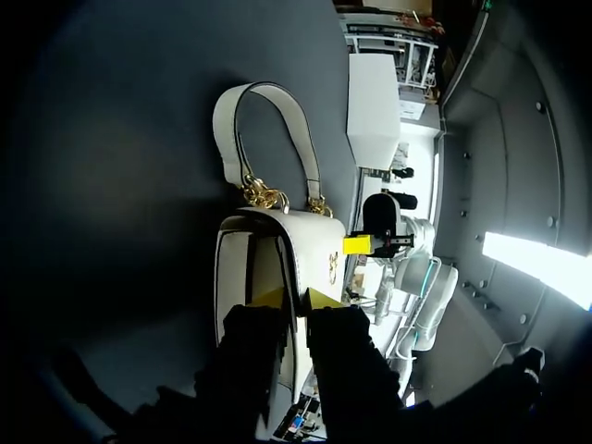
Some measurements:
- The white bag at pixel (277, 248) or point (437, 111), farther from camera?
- That would be point (437, 111).
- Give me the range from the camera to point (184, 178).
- Approximately 8.9 cm.
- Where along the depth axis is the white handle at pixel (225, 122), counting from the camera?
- About 9.3 cm from the camera.
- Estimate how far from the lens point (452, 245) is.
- The depth is 372.0 cm.
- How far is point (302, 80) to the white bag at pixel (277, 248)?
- Approximately 21.0 cm.
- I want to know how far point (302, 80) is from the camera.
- 19.6 cm from the camera.
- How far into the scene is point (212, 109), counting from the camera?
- 9.4 cm or so.
